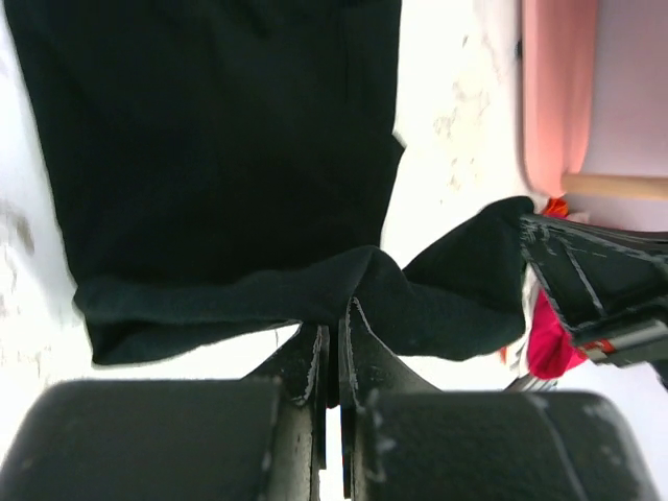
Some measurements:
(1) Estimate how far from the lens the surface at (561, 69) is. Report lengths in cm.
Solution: 55.2 centimeters
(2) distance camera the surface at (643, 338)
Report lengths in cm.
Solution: 22.4 centimeters
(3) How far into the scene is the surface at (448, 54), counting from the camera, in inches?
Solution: 17.2 inches
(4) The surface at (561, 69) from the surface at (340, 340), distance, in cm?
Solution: 60.7 centimeters
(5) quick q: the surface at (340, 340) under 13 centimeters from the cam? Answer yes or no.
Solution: Yes
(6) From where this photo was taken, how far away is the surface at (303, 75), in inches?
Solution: 12.5 inches
